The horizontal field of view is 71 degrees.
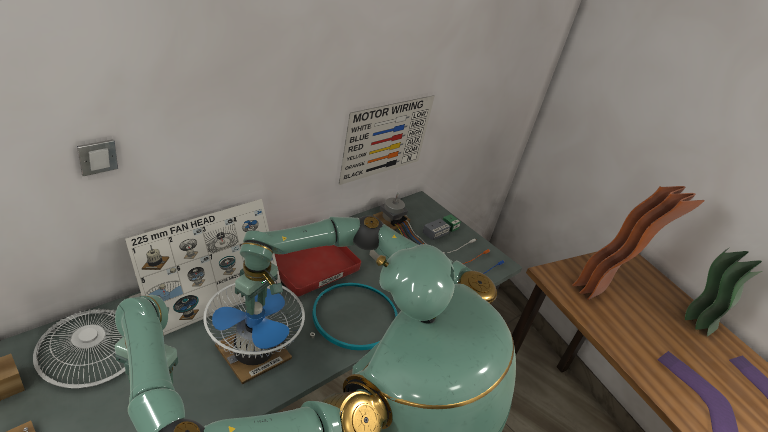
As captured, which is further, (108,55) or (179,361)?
(179,361)

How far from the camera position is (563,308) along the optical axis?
77.67 inches

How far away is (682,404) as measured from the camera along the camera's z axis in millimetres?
1698

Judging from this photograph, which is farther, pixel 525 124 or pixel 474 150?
pixel 525 124

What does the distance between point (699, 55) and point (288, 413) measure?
1949 mm

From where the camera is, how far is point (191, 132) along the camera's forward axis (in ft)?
4.899

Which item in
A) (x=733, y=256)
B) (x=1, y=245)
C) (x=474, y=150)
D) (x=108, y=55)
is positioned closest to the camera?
(x=108, y=55)

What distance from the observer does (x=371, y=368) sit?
1035 millimetres

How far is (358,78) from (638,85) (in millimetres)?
1227

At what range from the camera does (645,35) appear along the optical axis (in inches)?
85.83

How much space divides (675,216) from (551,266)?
0.508 meters

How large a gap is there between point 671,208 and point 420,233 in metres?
0.898

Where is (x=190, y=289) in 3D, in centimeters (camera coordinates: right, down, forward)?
(-57.1, 21.7, 159.2)

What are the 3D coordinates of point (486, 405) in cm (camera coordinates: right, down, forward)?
(19.8, 36.6, 104.1)

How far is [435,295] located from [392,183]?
1286mm

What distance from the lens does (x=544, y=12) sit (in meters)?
2.293

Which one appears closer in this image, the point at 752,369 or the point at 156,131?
the point at 156,131

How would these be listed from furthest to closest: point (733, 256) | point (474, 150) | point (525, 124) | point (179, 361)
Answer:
1. point (525, 124)
2. point (474, 150)
3. point (733, 256)
4. point (179, 361)

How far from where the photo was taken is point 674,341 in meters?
1.924

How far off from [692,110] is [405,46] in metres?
1.132

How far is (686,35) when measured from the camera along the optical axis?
2034mm

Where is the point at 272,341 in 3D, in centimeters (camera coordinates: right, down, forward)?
(-29.4, 33.1, 142.4)

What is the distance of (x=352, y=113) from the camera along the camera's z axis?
1863 mm
